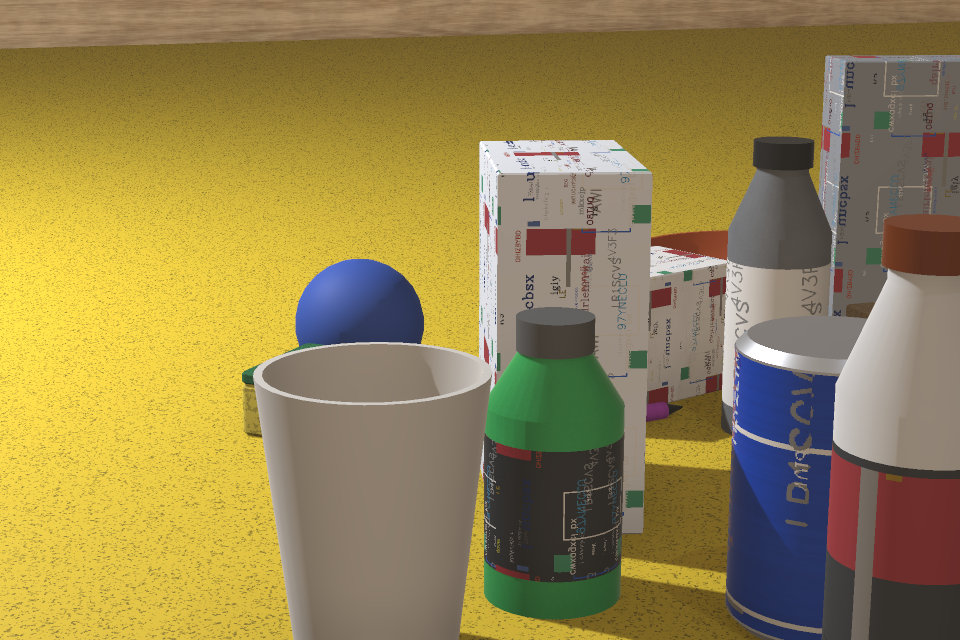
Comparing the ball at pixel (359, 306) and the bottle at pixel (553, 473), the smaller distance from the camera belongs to the bottle.
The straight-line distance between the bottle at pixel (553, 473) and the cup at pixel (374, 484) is 9cm.
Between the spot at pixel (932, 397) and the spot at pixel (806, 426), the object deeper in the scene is the spot at pixel (806, 426).
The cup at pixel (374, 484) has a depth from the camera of 55cm.
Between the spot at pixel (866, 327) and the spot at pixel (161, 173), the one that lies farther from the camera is the spot at pixel (161, 173).
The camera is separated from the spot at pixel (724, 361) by 86cm.
